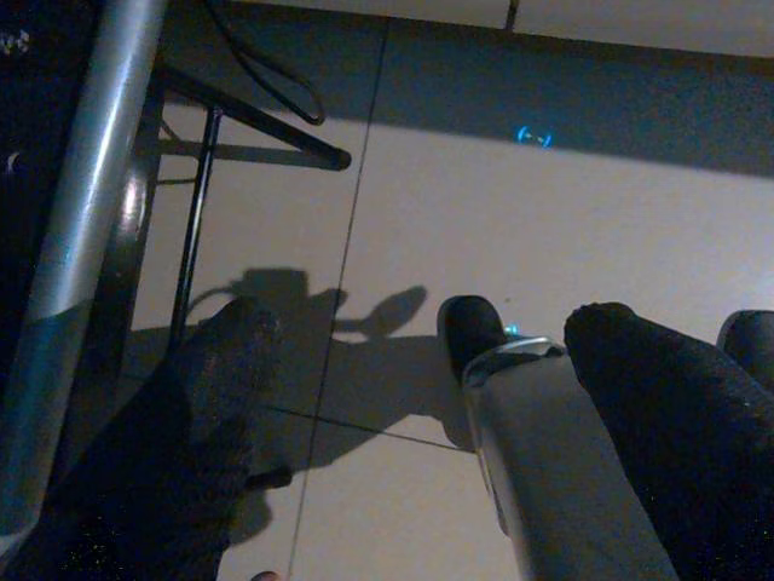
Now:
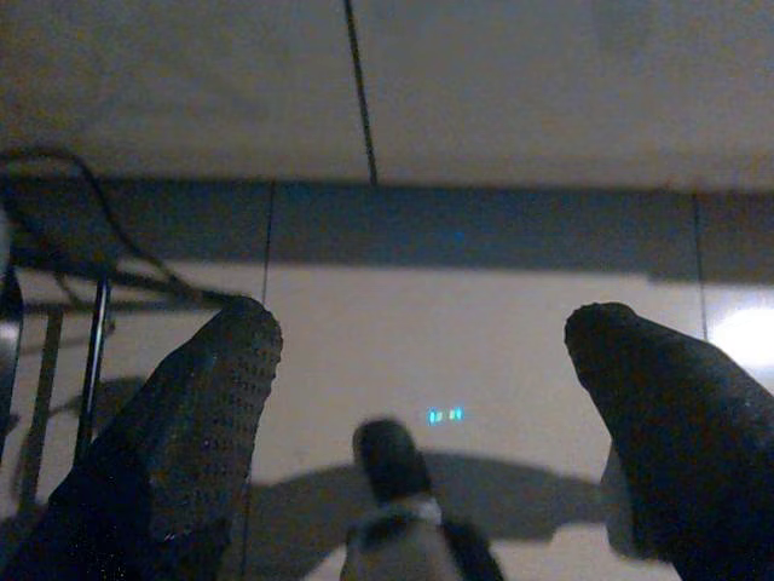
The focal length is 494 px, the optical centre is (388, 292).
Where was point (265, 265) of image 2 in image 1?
[369, 119]
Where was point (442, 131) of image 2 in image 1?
out of view
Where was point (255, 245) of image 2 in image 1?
[362, 95]
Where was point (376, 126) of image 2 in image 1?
out of view
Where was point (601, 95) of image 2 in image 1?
out of view
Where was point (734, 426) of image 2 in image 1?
on the gripper
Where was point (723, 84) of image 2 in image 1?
out of view
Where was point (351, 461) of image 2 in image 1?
[435, 333]
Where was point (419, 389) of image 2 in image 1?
[516, 271]
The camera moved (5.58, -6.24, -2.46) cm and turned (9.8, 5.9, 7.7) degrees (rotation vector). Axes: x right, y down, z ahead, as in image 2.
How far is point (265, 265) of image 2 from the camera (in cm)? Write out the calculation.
Match in image 1: (369, 119)
Lens distortion: small
With the camera's turn undone = (369, 119) rotated by (-9.8, -5.9, -7.7) degrees = (303, 215)
Parallax in y = 215 - 265 = -50 px
Pixels from centre = 215 - 292 = -77 px
Depth = (focal length · move down - pixels from centre · move ahead) / parallax = (494 · (-6.24) - (-77) · (-2.46)) / (-50) = (-3082.56 - 189.42) / (-50) = -3271.98 / (-50) = 65.4 cm
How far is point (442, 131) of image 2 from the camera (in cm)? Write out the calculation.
Match in image 1: out of view, so can't triangulate
Depth ≈ 48.8 cm
